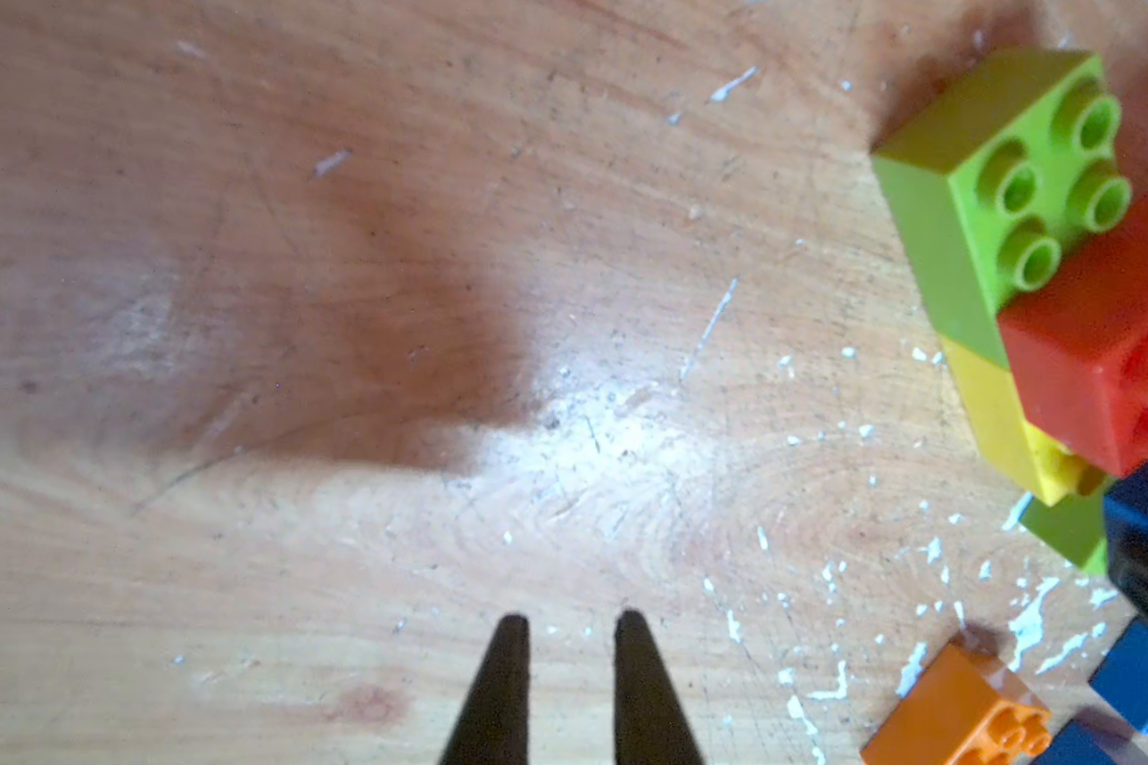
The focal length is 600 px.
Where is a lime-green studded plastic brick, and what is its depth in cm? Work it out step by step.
Pixel: (998, 176)
Endpoints: (916, 116), (1078, 241)
Size in the image = √((1078 − 916)² + (241 − 116)²) = 205 px
True size ≈ 3.8 cm
Depth = focal length × true size ÷ size in the image = 600 × 3.8 ÷ 205 = 11.1 cm
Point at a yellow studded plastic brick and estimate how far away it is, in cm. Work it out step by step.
Pixel: (1016, 447)
Endpoints: (949, 365), (1070, 493)
Size in the image = √((1070 − 949)² + (493 − 365)²) = 176 px
True size ≈ 3.9 cm
Depth = focal length × true size ÷ size in the image = 600 × 3.9 ÷ 176 = 13.3 cm
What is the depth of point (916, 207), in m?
0.115
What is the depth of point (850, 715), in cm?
19.1
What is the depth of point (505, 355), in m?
0.110
